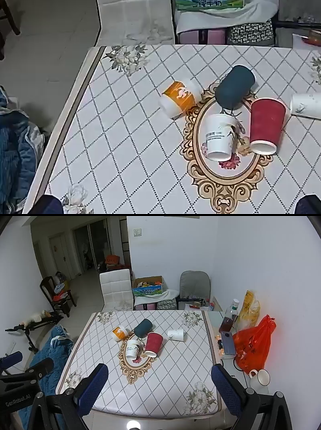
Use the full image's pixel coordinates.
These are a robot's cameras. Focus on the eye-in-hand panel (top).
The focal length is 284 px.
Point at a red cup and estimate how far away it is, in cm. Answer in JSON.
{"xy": [266, 124], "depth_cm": 61.9}
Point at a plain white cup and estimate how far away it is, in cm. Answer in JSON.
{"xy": [309, 106], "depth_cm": 66.3}
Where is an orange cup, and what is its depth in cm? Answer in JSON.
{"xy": [180, 97], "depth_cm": 68.4}
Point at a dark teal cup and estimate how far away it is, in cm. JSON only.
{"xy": [236, 85], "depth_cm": 70.5}
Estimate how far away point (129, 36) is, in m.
1.480
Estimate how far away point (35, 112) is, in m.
1.774
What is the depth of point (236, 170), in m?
0.627
